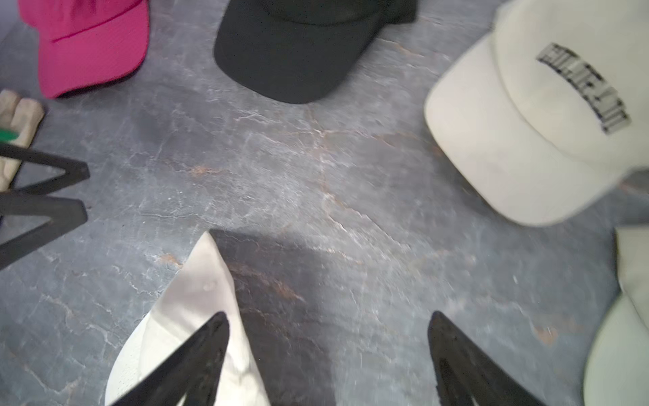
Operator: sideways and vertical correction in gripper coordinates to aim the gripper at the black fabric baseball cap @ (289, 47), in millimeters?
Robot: 42 millimeters left, 114 millimeters up
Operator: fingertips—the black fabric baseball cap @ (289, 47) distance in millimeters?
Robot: 257 millimeters
